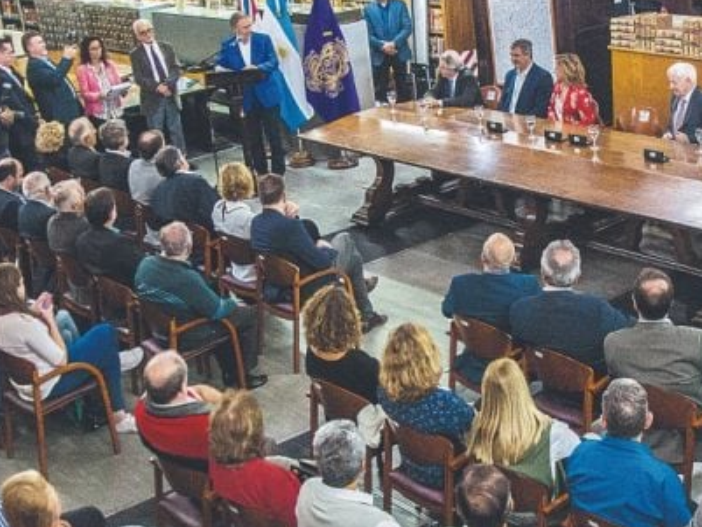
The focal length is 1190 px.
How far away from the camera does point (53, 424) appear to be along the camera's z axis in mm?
6669

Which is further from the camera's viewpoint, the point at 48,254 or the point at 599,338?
the point at 48,254

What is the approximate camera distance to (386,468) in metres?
5.05

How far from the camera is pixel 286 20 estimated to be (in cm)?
1128

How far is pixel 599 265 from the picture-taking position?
834 centimetres

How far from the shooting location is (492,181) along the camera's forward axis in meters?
7.78

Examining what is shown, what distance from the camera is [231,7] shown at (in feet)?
51.2

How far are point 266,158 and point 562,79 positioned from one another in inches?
131

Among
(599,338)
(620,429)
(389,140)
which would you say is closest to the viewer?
(620,429)

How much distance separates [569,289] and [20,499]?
2.76m

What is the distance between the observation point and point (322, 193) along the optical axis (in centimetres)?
1049

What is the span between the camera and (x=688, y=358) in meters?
4.99

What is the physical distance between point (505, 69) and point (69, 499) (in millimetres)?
8033

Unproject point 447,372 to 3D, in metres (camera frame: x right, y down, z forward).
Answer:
(0.55, 0.62, 6.81)

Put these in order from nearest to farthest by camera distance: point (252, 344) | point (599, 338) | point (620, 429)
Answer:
point (620, 429), point (599, 338), point (252, 344)

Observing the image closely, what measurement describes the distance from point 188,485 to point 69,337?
2.07 meters

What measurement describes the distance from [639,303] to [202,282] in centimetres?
239

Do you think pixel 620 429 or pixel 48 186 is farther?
pixel 48 186

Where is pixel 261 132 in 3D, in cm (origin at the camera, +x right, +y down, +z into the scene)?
(-83, -122, 1108)

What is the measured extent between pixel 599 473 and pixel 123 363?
3.18m

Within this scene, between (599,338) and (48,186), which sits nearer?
(599,338)

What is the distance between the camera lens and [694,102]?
8427mm

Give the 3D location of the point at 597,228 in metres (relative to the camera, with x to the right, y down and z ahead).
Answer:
(1.76, -0.25, 8.60)
